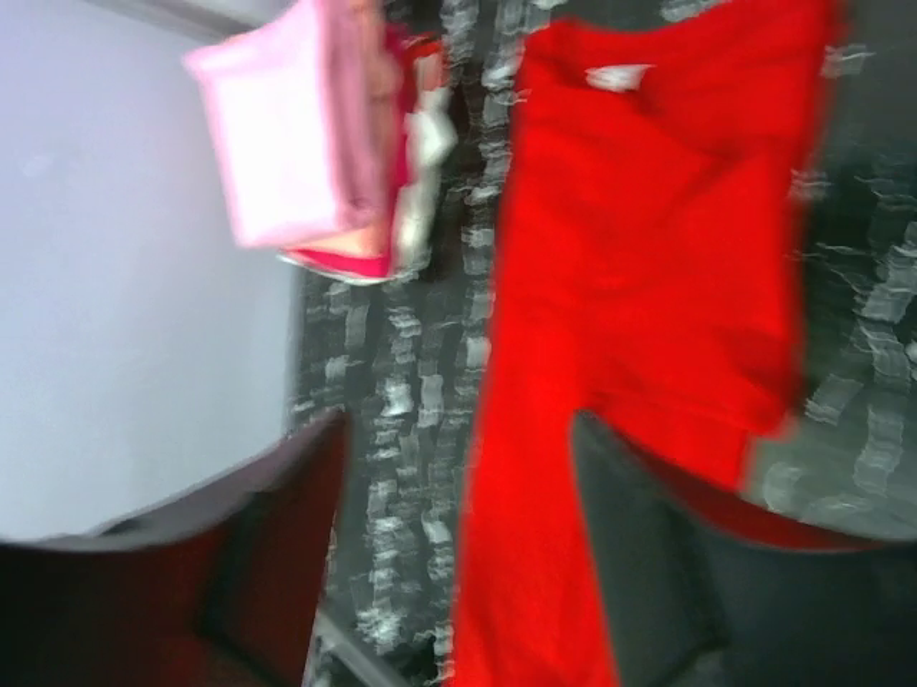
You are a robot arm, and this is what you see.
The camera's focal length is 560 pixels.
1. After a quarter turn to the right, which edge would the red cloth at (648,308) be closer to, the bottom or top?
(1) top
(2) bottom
2
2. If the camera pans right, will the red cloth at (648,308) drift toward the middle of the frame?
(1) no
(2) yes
2
